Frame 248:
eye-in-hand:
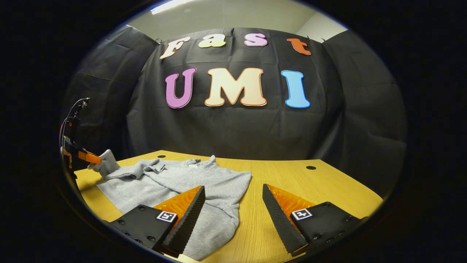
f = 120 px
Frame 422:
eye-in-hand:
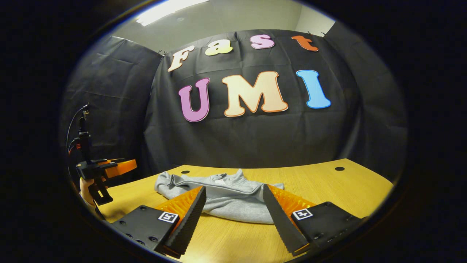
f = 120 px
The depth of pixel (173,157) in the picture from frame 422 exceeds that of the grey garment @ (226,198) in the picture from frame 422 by 57.4 cm.
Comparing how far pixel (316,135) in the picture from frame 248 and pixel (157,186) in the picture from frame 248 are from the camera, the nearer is pixel (157,186) in the picture from frame 248.
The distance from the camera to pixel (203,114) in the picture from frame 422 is 71.8 cm.
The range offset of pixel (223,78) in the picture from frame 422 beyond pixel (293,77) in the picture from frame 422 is 11.1 cm.
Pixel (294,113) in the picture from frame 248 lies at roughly 61.7 cm from the camera.
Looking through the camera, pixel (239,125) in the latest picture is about 65.6 cm away.
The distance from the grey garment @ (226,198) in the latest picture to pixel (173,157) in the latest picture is 74.8 cm.
